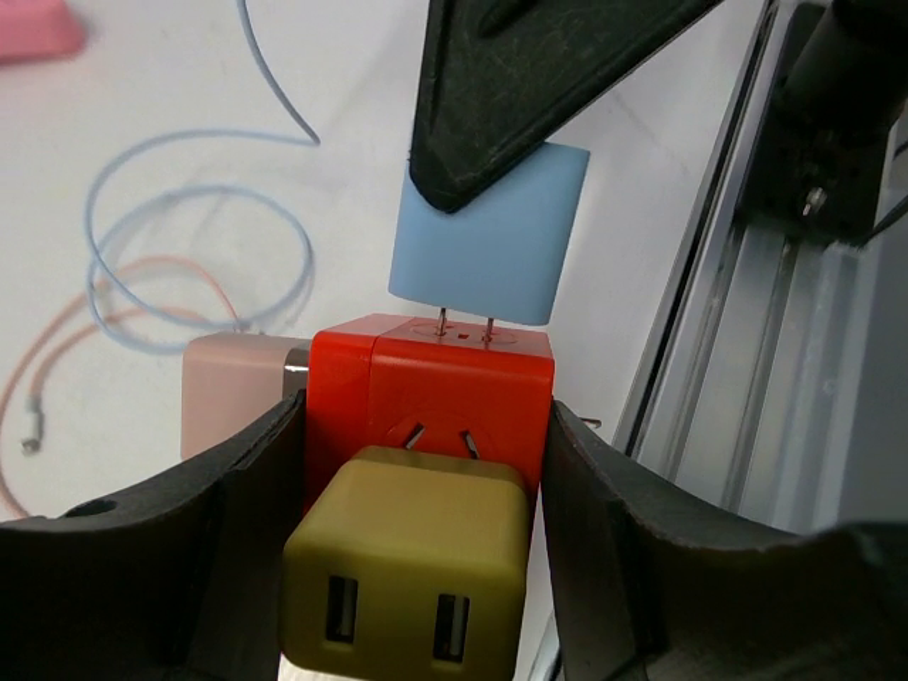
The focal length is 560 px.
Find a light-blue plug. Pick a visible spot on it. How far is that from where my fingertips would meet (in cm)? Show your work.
Where the fingertips would meet: at (429, 410), depth: about 14.9 cm
Light-blue plug: at (490, 234), depth: about 12.7 cm
Forward = object depth - fingertip depth = 12.7 - 14.9 = -2.2 cm
Right of the fingertips: about 1.5 cm
Down from the fingertips: about -4.3 cm
Distance = sqrt(forward^2 + right^2 + down^2) = sqrt((-2.2)^2 + 1.5^2 + (-4.3)^2) = 5.1 cm
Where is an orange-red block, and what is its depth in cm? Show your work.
Position in the image: (454, 390)
Edges: (307, 412), (548, 412)
Apparent span = 548 - 307 = 241 px
Actual span: about 5.7 cm
Distance = focal length * actual span / apparent span = 560 * 5.7 / 241 = 13.2 cm
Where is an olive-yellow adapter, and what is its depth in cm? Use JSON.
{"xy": [405, 554], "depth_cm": 8.9}
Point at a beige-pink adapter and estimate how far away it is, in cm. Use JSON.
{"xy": [234, 390], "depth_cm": 15.7}
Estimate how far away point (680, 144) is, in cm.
34.7
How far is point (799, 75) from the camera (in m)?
0.322
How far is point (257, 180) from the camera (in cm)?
34.8
